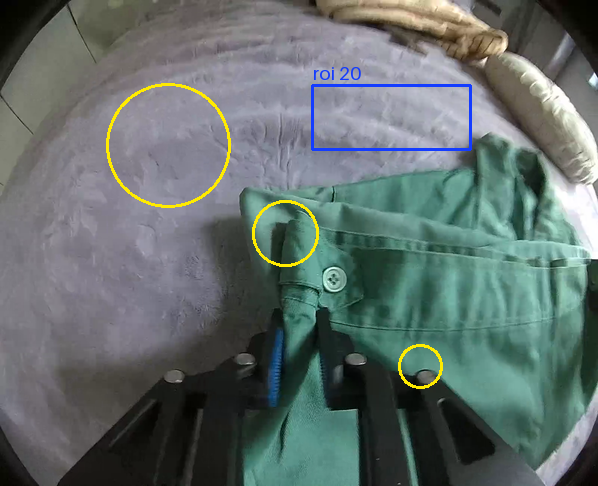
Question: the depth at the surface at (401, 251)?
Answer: Its depth is about 0.123 metres.

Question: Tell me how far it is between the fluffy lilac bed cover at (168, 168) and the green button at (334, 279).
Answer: Roughly 0.166 metres.

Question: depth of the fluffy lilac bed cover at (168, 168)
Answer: About 0.167 metres from the camera.

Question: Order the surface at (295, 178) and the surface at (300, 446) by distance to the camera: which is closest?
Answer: The surface at (300, 446), I think.

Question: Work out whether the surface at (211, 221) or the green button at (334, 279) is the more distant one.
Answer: The farther one is the surface at (211, 221).

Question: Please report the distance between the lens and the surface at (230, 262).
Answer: About 0.151 metres.

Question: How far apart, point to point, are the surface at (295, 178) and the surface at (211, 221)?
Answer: Around 0.069 metres.

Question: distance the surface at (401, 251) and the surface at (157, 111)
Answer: ~0.283 metres

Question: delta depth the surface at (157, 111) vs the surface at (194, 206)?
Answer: The surface at (157, 111) is 0.029 metres farther back.

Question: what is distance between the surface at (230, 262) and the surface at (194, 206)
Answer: About 0.055 metres, straight-line.

